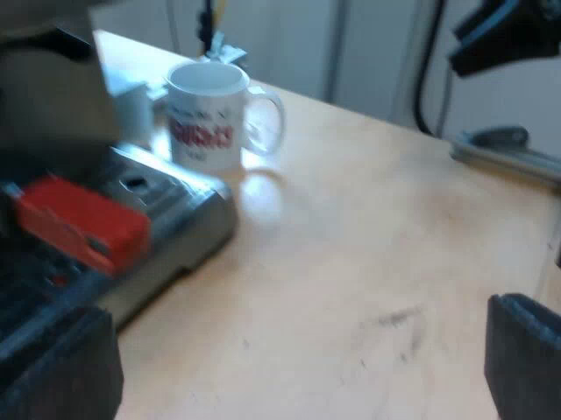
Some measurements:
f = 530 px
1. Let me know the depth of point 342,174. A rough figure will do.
approx. 0.58 m
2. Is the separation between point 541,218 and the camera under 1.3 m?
yes
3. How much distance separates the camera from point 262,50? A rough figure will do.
approx. 1.52 m
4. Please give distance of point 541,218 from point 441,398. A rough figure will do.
approx. 0.26 m
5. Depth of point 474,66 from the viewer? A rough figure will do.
approx. 0.44 m
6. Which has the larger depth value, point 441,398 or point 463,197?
point 463,197
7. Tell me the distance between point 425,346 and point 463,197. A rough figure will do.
approx. 0.22 m
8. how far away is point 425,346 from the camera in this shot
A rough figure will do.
approx. 0.40 m
